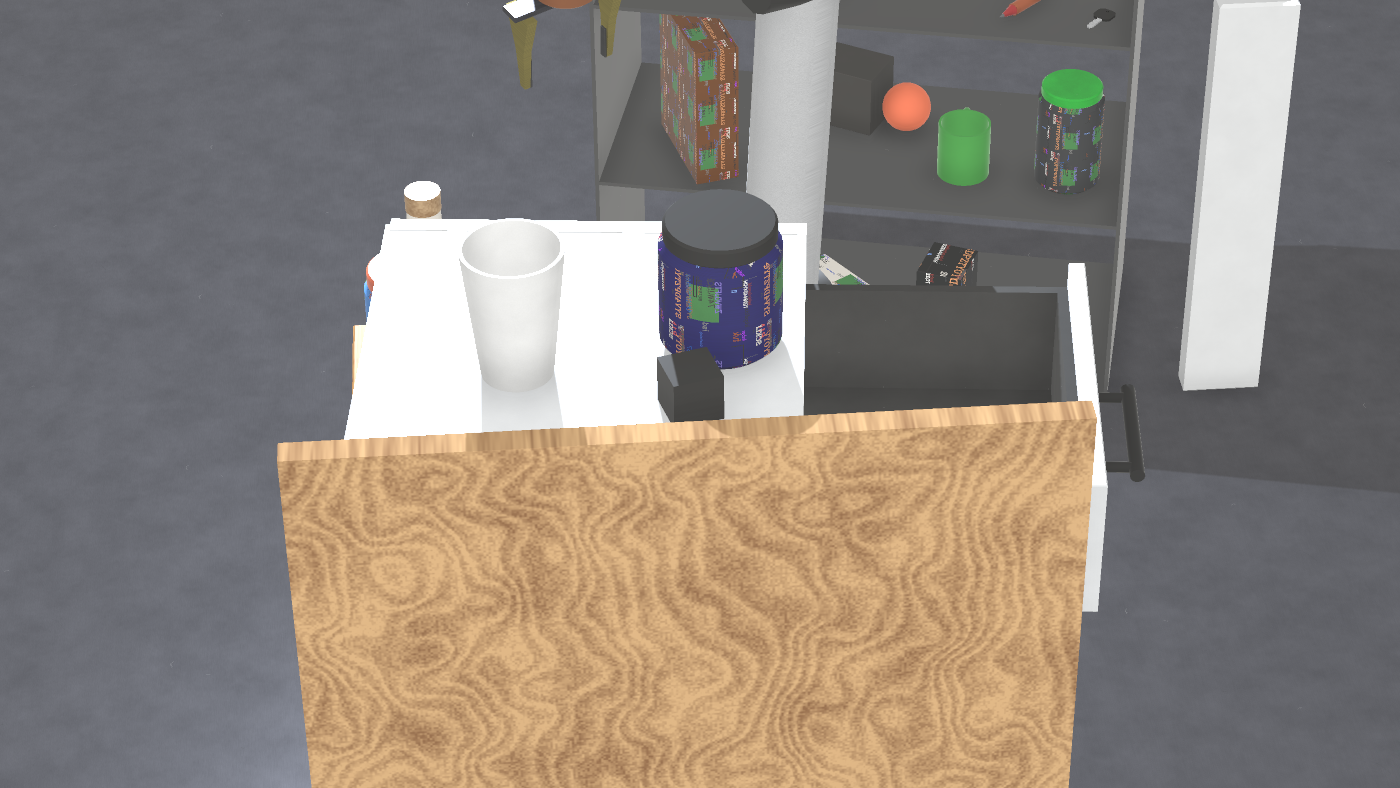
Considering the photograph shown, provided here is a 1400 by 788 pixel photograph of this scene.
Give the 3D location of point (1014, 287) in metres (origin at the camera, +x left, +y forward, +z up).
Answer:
(-0.237, 2.533, 0.080)

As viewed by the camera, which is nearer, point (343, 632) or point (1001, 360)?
point (343, 632)

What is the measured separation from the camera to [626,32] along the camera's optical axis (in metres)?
4.651

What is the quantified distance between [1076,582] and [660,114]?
96.18 inches

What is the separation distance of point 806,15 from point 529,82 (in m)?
0.616

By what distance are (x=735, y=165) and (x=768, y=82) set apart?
5.839 feet

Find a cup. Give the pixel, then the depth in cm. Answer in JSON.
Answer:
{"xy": [513, 299], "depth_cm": 231.0}

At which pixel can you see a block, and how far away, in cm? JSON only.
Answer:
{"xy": [690, 386], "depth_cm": 231.5}

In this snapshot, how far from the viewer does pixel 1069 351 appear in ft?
8.094

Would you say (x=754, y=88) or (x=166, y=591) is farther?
(x=166, y=591)

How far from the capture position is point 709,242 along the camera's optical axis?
2.335 meters

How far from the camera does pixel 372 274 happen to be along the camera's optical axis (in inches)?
117.88

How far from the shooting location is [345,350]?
15.479 feet

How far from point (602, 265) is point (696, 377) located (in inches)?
8.12

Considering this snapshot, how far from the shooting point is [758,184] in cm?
283.6

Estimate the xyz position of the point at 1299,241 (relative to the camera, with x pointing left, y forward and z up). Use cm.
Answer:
(-87.5, 491.5, 22.3)

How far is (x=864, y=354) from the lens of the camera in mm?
2567

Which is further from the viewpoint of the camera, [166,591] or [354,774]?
[166,591]

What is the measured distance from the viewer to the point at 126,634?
4.234 metres
